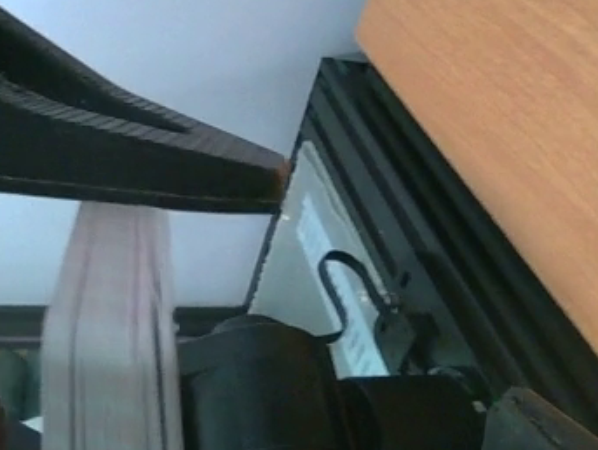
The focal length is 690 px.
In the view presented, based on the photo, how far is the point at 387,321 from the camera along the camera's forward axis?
392 mm

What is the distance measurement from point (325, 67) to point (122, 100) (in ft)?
1.411

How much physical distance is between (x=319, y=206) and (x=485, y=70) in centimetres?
20.9

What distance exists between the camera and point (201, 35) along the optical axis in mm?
481

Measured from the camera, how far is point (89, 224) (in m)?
0.076

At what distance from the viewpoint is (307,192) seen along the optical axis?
539 millimetres

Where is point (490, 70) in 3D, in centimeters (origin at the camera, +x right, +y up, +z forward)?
(9.1, 7.4, 32.8)

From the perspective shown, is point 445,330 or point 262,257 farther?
point 262,257

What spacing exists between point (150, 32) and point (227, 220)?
193 mm

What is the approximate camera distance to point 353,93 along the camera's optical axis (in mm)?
493

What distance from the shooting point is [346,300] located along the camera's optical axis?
17.80 inches

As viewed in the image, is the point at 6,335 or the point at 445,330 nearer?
the point at 445,330

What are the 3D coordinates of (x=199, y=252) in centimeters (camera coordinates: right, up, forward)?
(-9.1, -2.4, 61.9)

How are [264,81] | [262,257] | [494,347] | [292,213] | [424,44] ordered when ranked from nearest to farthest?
[494,347], [424,44], [264,81], [292,213], [262,257]

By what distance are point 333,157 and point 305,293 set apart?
0.112 metres

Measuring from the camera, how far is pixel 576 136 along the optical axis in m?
0.277

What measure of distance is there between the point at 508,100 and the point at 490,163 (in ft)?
0.099

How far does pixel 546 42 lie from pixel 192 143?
24.5 cm

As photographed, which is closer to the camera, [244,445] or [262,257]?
[244,445]

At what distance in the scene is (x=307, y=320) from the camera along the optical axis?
0.536m

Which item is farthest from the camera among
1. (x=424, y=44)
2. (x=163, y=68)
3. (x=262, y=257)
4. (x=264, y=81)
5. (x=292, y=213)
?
(x=262, y=257)

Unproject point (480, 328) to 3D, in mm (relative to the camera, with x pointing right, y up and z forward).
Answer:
(85, -49, 336)

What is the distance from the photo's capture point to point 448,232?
37.3 cm
